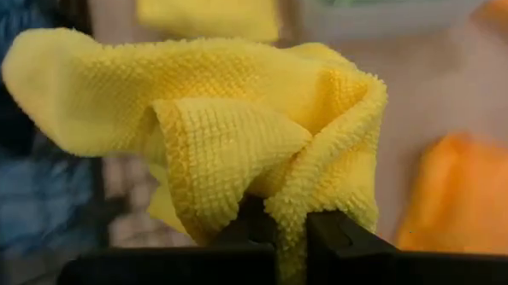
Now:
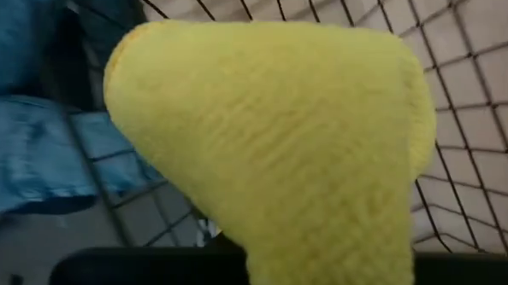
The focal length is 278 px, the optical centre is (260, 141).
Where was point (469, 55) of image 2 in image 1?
hidden
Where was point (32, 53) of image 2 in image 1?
out of view
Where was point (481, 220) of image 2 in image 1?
out of view
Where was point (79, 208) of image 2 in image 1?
out of view
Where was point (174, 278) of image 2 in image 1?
on the gripper
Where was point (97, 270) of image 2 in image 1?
on the gripper
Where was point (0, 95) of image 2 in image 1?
out of view
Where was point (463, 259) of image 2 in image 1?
on the gripper
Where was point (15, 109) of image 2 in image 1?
out of view
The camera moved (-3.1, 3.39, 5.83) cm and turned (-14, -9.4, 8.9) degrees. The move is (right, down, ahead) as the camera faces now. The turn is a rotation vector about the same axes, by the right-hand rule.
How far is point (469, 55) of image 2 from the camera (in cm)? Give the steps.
Same point in image 1: hidden, so can't triangulate
Depth ≈ 22.1 cm
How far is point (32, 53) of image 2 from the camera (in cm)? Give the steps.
Same point in image 1: out of view, so can't triangulate
Depth ≈ 54.4 cm
